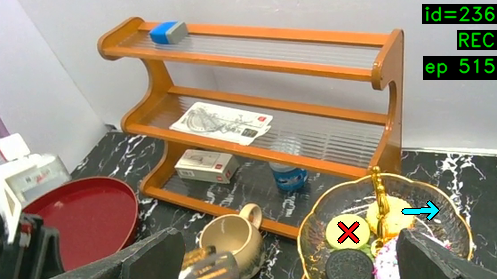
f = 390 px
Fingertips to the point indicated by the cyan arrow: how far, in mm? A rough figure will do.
The gap from the gripper tips to the point indicated by the cyan arrow is around 267mm.

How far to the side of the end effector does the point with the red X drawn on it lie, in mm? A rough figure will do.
Laterally, the point with the red X drawn on it lies away from the gripper tips by 51mm to the right.

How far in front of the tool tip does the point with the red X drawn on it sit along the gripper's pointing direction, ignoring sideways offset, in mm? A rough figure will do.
To be level with the point with the red X drawn on it, the gripper must still advance 136mm.

